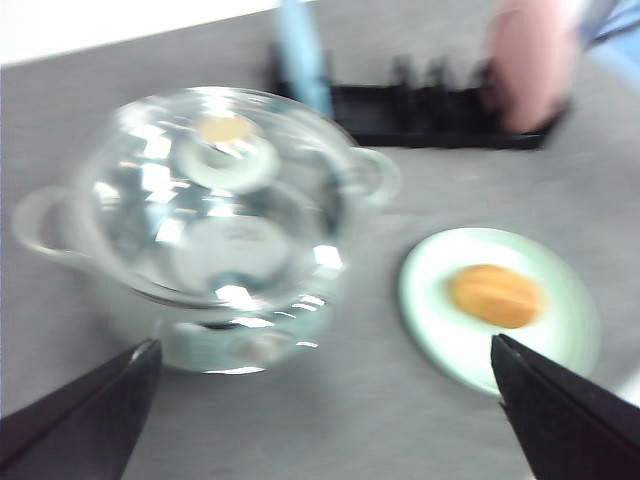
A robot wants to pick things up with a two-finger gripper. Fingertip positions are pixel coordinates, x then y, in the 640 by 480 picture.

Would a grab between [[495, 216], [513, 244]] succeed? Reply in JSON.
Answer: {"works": false, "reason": "off_balance"}

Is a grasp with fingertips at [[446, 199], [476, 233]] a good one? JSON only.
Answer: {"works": false, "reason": "finger_hits_object"}

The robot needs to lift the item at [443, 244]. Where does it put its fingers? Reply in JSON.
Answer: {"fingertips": [[443, 222], [476, 259]]}

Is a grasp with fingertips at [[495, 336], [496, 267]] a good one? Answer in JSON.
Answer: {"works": true}

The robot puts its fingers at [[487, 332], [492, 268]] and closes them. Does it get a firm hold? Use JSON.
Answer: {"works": true}

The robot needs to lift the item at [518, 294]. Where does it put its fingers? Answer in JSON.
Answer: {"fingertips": [[461, 264], [488, 333]]}

